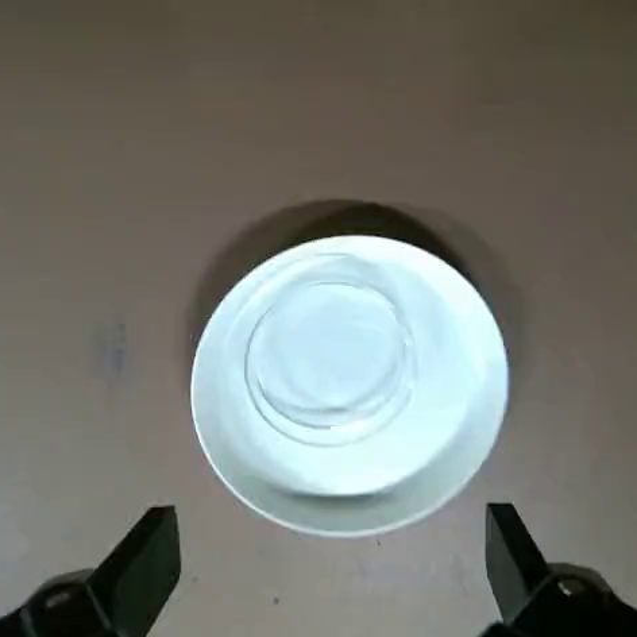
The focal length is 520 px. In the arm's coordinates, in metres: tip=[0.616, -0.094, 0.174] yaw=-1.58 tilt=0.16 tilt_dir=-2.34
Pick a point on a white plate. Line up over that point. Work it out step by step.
White plate: pixel (350, 371)
Going straight down, the gripper lands at: (319, 357)
Offset right in the image ≈ 0.018 m
Offset up in the image ≈ -0.010 m
Image right, in the arm's axes = (cos(yaw), sin(yaw)) = (cos(-1.58), sin(-1.58)) = (-0.009, -1.000)
Image up, in the arm's axes = (-sin(yaw), cos(yaw)) = (1.000, -0.009)
Move = offset right * image right + offset up * image up = 0.018 * (-0.009, -1.000) + (-0.010) * (1.000, -0.009) = (-0.010, -0.018) m
Goal = tip + move = (0.616, -0.094) + (-0.010, -0.018) = (0.606, -0.112) m
Distance to move = sqrt((-0.010)^2 + (-0.018)^2) = 0.021 m
Lined up to begin with (within 0.02 m)? 0.021 >= 0.02, so no
